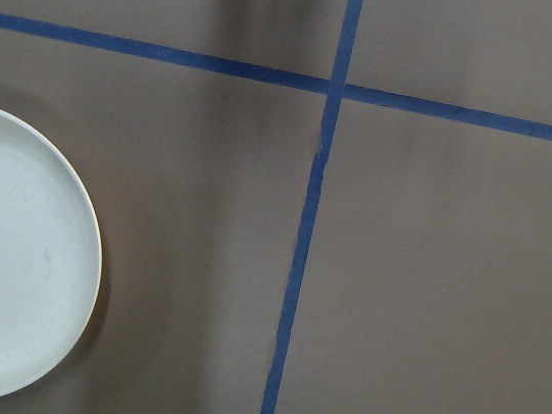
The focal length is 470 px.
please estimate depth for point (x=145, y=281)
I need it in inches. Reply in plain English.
The depth of point (x=145, y=281) is 13.3 inches.
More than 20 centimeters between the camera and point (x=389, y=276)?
Yes.
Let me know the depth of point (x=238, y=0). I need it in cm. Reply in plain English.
Point (x=238, y=0) lies at roughly 31.3 centimeters from the camera.
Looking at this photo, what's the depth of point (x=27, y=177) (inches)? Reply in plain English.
The estimated depth of point (x=27, y=177) from the camera is 12.8 inches.
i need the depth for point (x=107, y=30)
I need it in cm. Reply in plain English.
In this image, the depth of point (x=107, y=30) is roughly 31.7 centimeters.
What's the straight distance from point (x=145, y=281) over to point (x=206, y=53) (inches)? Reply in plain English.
Point (x=145, y=281) and point (x=206, y=53) sit about 6.5 inches from each other.
